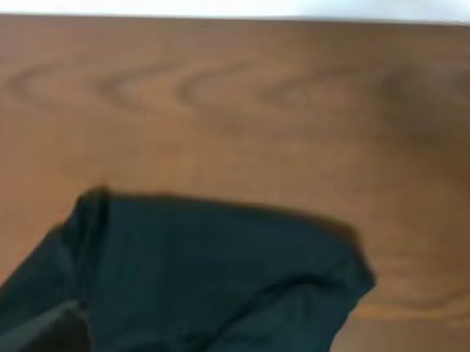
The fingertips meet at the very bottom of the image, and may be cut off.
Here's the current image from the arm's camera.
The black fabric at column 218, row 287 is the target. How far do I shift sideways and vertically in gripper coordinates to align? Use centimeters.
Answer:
8.2 centimeters to the left / 20.2 centimeters down.
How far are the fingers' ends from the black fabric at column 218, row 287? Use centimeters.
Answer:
Approximately 34.9 centimeters.
